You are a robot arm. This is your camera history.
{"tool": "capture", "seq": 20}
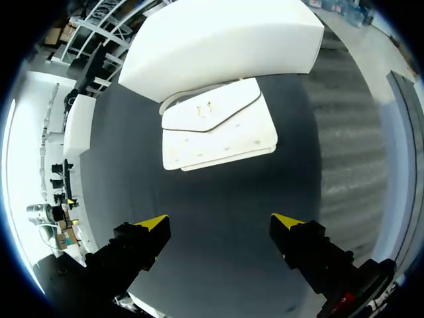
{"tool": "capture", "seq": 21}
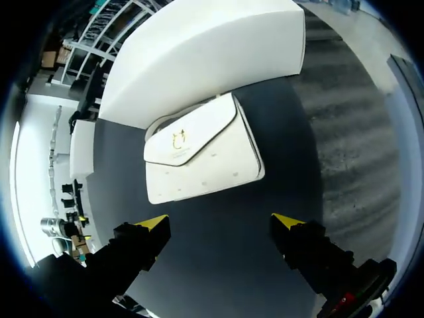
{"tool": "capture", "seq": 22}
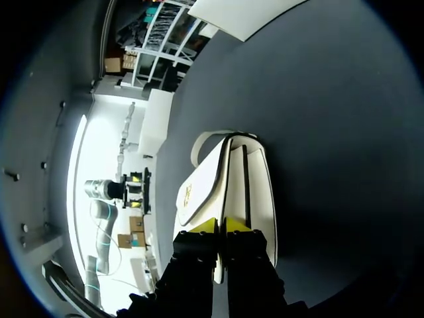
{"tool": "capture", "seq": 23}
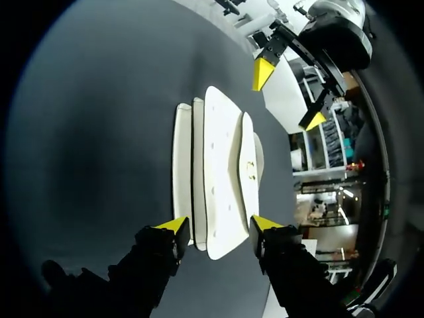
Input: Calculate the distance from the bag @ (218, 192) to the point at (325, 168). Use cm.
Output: roughly 253.5 cm
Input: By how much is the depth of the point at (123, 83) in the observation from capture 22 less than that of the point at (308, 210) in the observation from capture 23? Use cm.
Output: 54.4 cm
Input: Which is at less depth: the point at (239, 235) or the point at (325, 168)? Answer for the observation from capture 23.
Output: the point at (239, 235)
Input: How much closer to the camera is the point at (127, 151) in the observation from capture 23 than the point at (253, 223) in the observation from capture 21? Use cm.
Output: 8.9 cm
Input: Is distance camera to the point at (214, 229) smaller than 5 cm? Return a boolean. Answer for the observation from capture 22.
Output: false
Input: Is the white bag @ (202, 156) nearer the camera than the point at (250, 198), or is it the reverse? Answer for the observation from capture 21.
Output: the white bag @ (202, 156)
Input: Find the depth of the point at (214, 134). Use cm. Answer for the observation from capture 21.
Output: roughly 18.0 cm
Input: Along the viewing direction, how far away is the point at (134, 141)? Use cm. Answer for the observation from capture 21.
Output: roughly 35.5 cm
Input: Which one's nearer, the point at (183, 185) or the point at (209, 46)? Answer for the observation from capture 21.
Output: the point at (209, 46)
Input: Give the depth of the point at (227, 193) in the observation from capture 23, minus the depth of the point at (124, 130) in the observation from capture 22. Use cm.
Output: -178.3 cm
